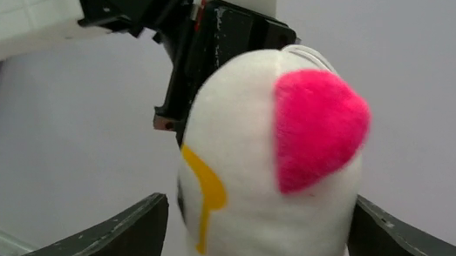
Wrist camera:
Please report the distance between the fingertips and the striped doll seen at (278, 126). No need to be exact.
2 inches
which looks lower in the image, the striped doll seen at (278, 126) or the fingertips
the fingertips
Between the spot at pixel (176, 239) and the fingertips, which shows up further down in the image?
the spot at pixel (176, 239)
